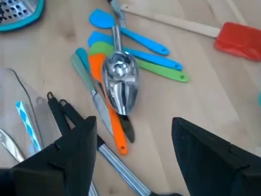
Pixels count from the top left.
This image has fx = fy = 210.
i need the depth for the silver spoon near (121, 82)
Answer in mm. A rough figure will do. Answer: ~365mm
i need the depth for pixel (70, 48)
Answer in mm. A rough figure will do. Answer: ~454mm
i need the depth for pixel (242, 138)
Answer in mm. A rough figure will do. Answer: ~335mm
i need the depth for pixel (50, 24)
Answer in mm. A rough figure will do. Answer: ~491mm
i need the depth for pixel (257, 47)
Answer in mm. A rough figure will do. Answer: ~372mm
